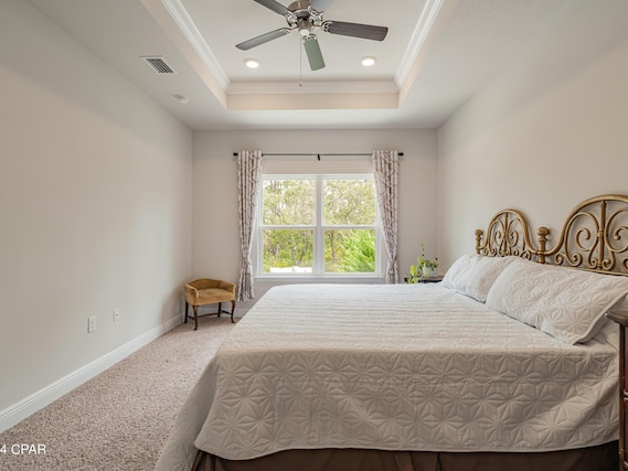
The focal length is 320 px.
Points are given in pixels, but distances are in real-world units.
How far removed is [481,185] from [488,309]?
160 centimetres

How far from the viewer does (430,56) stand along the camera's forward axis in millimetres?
2628

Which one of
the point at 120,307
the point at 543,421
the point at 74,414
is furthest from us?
the point at 120,307

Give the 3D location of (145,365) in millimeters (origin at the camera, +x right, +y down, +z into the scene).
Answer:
(-1478, 1141, 2833)

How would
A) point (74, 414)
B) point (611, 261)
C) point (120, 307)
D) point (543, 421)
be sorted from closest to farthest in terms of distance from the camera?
point (543, 421) < point (611, 261) < point (74, 414) < point (120, 307)

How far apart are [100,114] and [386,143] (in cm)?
327

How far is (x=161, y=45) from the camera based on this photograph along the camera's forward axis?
249cm

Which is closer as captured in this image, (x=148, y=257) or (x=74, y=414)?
(x=74, y=414)

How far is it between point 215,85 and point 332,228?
2285 mm

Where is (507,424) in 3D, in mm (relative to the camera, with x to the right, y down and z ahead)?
(773, 754, 1262)

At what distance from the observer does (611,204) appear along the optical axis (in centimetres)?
170

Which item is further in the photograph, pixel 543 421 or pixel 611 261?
pixel 611 261

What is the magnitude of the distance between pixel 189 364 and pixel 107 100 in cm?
240

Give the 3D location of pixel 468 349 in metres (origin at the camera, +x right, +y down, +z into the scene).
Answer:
(0.65, 0.48, 1.33)

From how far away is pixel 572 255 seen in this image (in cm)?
198

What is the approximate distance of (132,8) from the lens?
2.08 m

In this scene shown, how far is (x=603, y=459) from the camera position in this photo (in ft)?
4.20

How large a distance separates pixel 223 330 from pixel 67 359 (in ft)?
5.36

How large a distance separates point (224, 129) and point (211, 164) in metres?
0.52

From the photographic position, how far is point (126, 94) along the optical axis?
3029mm

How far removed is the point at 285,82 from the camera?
3636mm

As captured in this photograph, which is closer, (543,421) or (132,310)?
(543,421)

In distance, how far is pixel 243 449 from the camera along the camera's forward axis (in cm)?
126
